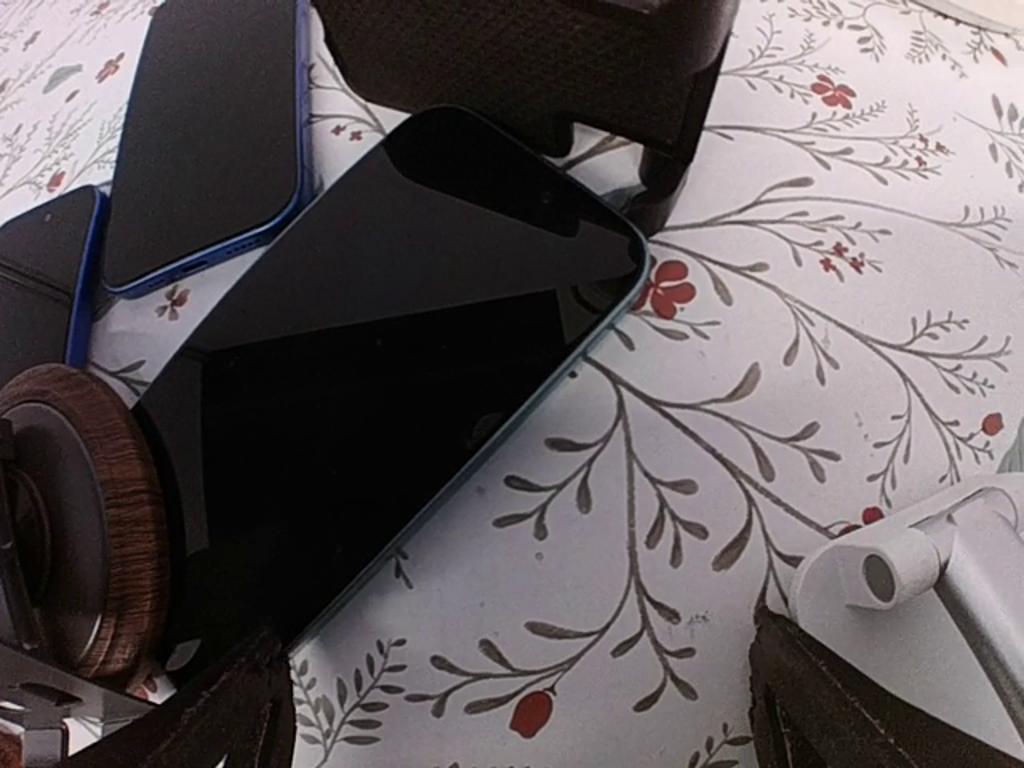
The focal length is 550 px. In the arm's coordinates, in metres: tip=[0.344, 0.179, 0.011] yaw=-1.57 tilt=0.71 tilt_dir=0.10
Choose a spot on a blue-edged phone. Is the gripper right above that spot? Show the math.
Blue-edged phone: at (52, 244)
Going straight down, the gripper lands at: (524, 651)
Error right in the picture ≈ -0.147 m
Error up in the picture ≈ 0.104 m
Picture right, in the arm's axes = (cos(yaw), sin(yaw)) = (cos(-1.57), sin(-1.57)) = (0.001, -1.000)
Picture up, in the arm's axes = (-sin(yaw), cos(yaw)) = (1.000, 0.001)
Move = error right · picture right + error up · picture up = -0.147 · (0.001, -1.000) + 0.104 · (1.000, 0.001) = (0.104, 0.147) m
Target = tip + move = (0.344, 0.179) + (0.104, 0.147) = (0.448, 0.326) m
Distance to move = √(0.104² + 0.147²) = 0.180 m
Lined up (within 0.02 m)? 0.180 ≥ 0.02, so no
